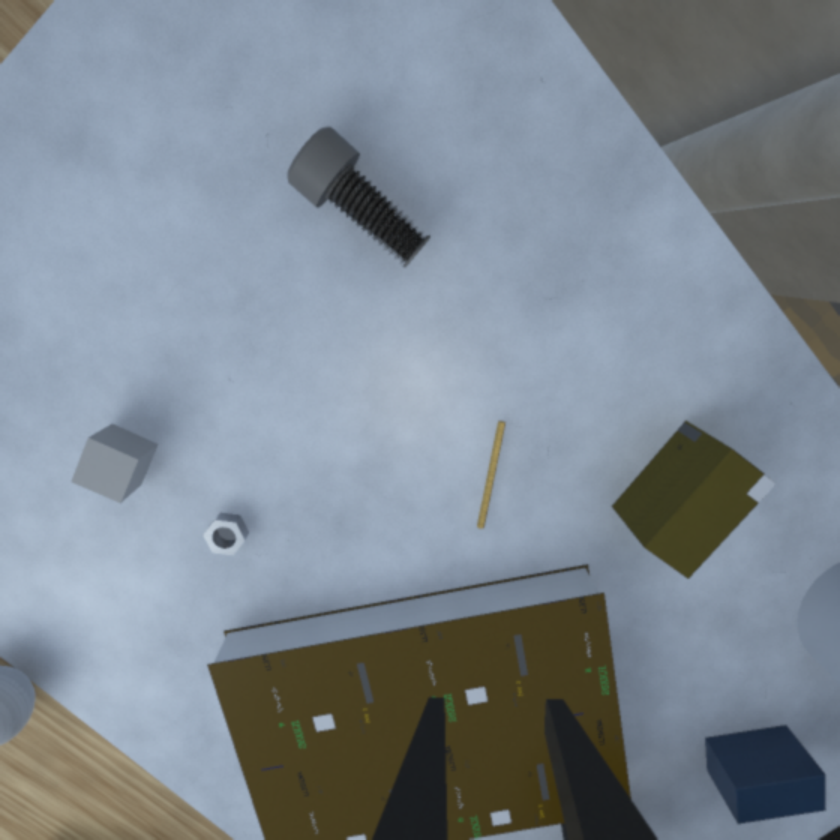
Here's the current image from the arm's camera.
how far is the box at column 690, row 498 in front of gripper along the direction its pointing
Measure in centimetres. around 18.6 centimeters
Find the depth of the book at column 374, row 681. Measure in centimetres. around 33.5 centimeters
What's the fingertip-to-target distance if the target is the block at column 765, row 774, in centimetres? around 34.5 centimeters
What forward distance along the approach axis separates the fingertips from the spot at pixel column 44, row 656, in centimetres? around 22.5 centimeters
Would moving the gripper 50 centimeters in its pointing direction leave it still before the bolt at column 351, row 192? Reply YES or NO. NO
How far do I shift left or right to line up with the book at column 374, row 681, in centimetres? left 4.2 centimeters
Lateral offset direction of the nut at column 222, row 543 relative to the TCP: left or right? left
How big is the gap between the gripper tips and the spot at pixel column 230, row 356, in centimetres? around 25.5 centimeters
